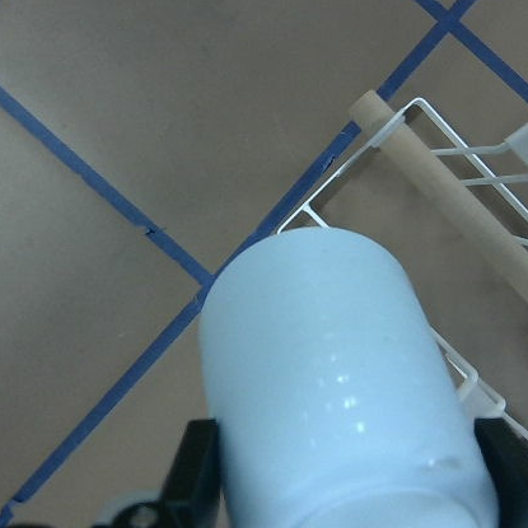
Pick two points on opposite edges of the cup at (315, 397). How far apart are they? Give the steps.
Real span: about 6.4 cm
Edges: (213, 417), (449, 373)
Apparent span = sqrt((449 - 213)^2 + (417 - 373)^2) = 240 px
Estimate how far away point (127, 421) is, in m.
0.399
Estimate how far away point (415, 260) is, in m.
0.399
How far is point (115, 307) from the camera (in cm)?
39.7
